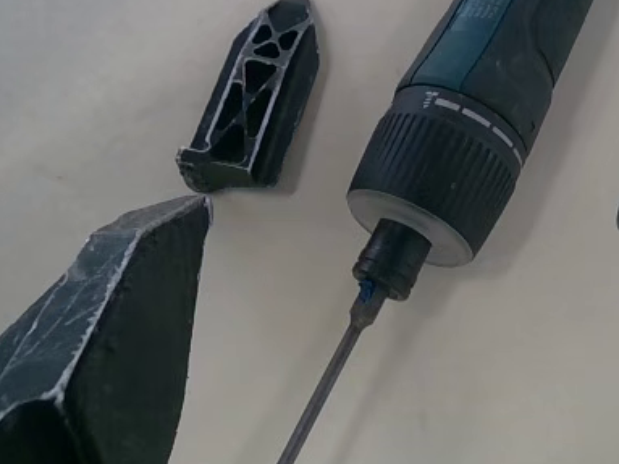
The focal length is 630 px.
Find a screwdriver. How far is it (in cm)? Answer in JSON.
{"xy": [451, 141], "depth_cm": 15.4}
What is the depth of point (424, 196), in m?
0.149
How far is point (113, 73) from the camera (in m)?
0.196
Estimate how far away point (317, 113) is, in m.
0.183
